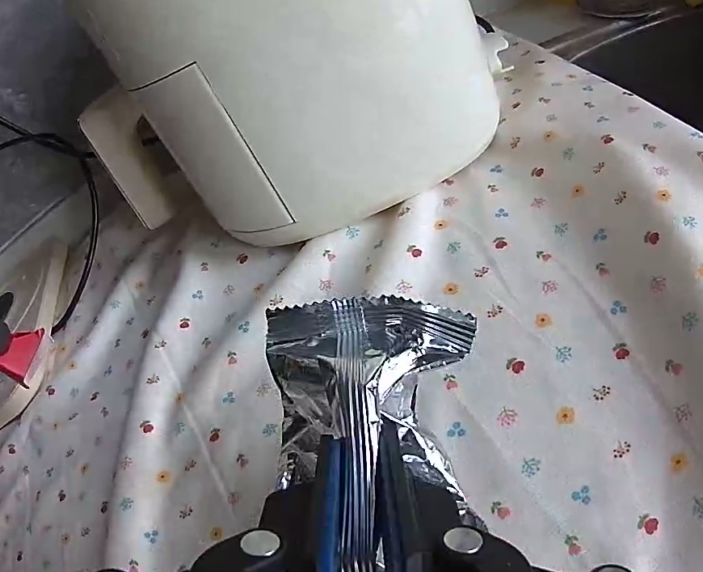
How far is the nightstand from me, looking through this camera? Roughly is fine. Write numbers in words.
No nightstand in this image

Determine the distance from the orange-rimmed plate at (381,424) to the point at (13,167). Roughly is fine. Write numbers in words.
Not in the image

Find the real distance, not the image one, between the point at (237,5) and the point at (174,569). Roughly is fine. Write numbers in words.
Twenty-six centimetres

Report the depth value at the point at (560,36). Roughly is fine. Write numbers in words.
Thirty-eight centimetres

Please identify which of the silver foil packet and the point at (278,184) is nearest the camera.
The silver foil packet

